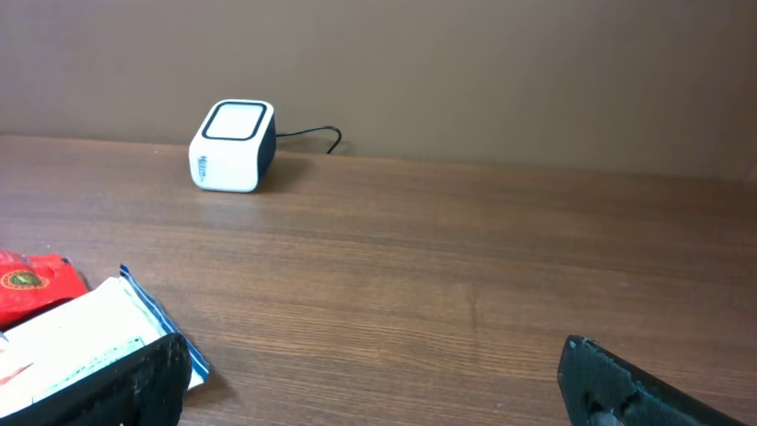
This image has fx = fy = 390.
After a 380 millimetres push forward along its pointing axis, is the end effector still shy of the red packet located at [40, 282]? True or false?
false
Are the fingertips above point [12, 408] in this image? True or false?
True.
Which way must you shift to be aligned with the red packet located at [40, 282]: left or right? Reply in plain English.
Relative to the gripper, the red packet located at [40, 282] is on the left.
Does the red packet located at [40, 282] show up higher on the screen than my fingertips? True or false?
True.
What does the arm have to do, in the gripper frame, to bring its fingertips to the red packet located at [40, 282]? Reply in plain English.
The TCP reaches the red packet located at [40, 282] after a tool-frame translation of 270 millimetres to the left, 107 millimetres down and 181 millimetres forward.
